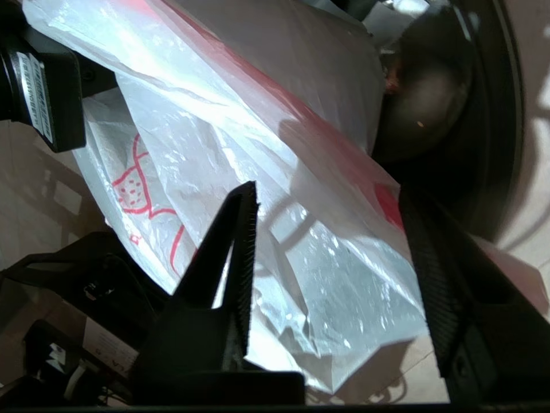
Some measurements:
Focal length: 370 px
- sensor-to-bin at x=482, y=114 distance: 0.411 m
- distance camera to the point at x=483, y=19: 0.370 m
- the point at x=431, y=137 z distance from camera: 0.450 m
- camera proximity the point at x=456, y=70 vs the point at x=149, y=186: The point at x=149, y=186
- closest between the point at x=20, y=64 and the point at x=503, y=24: The point at x=20, y=64
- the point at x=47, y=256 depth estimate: 0.619 m
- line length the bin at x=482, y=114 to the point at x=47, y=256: 0.667 m
